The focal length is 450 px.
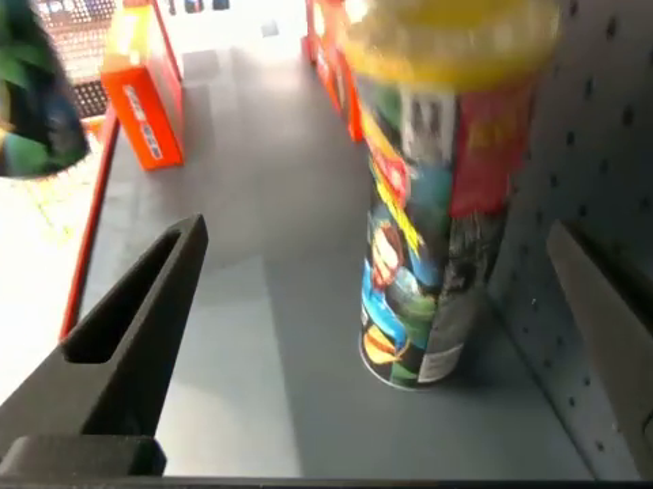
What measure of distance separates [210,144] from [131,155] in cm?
8.1

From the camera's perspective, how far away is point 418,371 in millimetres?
257

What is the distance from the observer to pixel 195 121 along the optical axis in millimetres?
515

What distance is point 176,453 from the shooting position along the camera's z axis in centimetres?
26.5

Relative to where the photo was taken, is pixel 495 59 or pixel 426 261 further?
pixel 426 261

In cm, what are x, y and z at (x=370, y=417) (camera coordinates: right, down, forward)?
(2.8, 10.6, 26.8)

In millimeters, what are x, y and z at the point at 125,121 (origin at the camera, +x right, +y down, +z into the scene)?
(-182, -112, 410)

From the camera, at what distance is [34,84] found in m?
0.246

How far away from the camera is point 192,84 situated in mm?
579

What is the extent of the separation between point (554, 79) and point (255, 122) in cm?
36.8

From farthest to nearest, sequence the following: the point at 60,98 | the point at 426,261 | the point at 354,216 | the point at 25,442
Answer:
the point at 354,216 → the point at 60,98 → the point at 426,261 → the point at 25,442

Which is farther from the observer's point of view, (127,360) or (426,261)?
(426,261)

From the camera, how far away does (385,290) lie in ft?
0.724

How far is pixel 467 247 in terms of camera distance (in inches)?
7.31

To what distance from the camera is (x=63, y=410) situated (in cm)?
6.9

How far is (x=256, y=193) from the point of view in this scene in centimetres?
42.1

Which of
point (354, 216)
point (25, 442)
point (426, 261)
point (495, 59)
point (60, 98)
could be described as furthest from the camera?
point (354, 216)

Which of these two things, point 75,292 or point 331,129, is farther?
point 331,129

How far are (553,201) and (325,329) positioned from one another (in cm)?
17.1

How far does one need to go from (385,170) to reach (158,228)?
0.929 feet

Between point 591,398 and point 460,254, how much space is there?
114 millimetres

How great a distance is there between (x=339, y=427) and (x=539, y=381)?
0.127 metres

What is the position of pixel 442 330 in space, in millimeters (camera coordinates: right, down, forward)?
(61, 45, 227)
